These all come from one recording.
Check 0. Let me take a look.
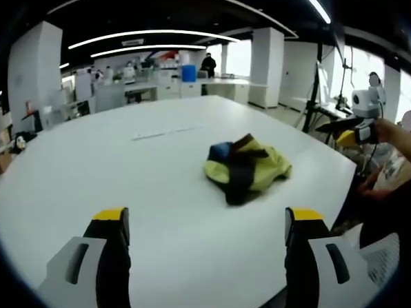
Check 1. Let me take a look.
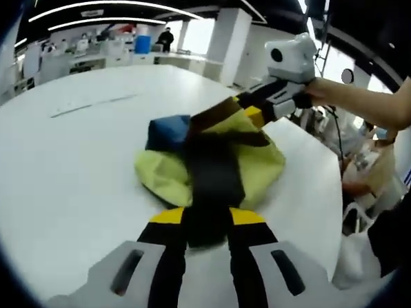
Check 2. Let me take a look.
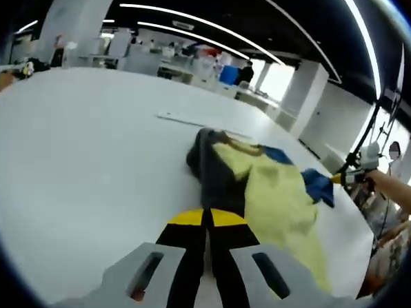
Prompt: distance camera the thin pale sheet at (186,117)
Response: The thin pale sheet at (186,117) lies at roughly 38 cm from the camera.

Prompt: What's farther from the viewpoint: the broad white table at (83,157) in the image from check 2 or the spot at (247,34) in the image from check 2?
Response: Between the broad white table at (83,157) in the image from check 2 and the spot at (247,34) in the image from check 2, the one lying at greater depth is the spot at (247,34) in the image from check 2.

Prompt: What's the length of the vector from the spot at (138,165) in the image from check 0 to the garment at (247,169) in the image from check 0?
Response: Taking depth into account, the spot at (138,165) in the image from check 0 and the garment at (247,169) in the image from check 0 are 28 cm apart.

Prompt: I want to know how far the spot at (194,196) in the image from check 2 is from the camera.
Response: The distance between the lens and the spot at (194,196) in the image from check 2 is 19 cm.

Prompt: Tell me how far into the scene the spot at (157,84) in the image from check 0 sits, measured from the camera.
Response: From where the picture was taken, the spot at (157,84) in the image from check 0 is about 212 cm away.

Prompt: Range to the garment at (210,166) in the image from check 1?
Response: From where the picture was taken, the garment at (210,166) in the image from check 1 is about 14 cm away.

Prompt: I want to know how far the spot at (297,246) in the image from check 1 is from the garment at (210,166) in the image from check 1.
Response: distance from the spot at (297,246) in the image from check 1 to the garment at (210,166) in the image from check 1 is roughly 15 cm

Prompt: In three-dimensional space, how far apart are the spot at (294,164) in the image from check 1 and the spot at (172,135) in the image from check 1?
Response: The spot at (294,164) in the image from check 1 and the spot at (172,135) in the image from check 1 sit about 25 cm from each other.

